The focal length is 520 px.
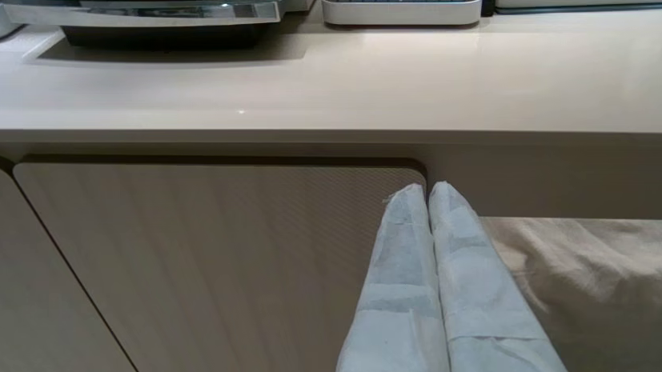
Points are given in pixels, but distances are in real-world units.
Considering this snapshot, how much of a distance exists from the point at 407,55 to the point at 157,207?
305 millimetres

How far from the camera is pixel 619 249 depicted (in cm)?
72.7

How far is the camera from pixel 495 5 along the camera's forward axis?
0.65 m

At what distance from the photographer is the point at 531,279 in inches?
28.56

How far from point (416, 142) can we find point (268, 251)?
20.6 cm

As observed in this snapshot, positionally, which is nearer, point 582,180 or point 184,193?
point 582,180

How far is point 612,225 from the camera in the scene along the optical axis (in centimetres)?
74.1

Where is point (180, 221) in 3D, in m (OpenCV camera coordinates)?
(-0.152, 0.037, 0.551)

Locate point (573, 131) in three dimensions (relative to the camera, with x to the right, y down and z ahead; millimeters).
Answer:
(206, -46, 430)

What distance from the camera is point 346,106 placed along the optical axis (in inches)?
19.41

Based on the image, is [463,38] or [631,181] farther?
[463,38]

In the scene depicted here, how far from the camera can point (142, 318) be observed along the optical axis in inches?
26.49

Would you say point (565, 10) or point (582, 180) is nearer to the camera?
point (582, 180)

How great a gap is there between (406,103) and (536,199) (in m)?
0.15

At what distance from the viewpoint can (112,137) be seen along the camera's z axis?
1.643 feet

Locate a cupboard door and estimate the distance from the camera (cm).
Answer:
(206, 320), 66.0 cm

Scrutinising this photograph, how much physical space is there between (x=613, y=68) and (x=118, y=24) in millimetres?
514

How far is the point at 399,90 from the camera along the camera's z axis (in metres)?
0.51
